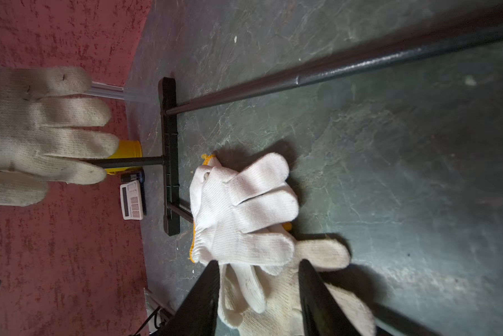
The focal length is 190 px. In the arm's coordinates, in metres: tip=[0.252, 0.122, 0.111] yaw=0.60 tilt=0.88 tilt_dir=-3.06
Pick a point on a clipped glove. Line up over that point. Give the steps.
Clipped glove: pixel (325, 252)
Where the gripper would land: (342, 221)
Error right in the image ~ -0.011 m
Error up in the image ~ -0.029 m
Image right, in the arm's axes = (cos(yaw), sin(yaw)) = (cos(0.60), sin(0.60)) = (0.825, 0.565)
Image up, in the arm's axes = (-sin(yaw), cos(yaw)) = (-0.565, 0.825)
Move = error right * image right + error up * image up = -0.011 * (0.825, 0.565) + (-0.029) * (-0.565, 0.825) = (0.007, -0.030) m
New position = tip + move = (0.252, 0.122) + (0.007, -0.030) = (0.259, 0.092) m
Length of the move = sqrt(0.007**2 + (-0.030)**2) = 0.031 m
Lined up to begin with (within 0.02 m)? 0.031 >= 0.02, so no
